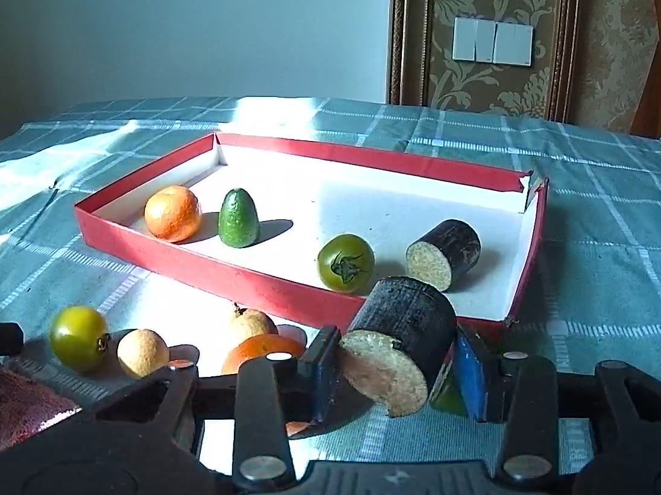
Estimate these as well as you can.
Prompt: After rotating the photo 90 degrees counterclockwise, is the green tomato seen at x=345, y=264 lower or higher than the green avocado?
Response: higher

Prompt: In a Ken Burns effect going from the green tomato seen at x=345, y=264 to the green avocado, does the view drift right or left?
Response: left

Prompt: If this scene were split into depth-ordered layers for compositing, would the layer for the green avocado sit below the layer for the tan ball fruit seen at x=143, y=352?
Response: yes

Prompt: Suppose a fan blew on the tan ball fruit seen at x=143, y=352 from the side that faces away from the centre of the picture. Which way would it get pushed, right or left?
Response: right

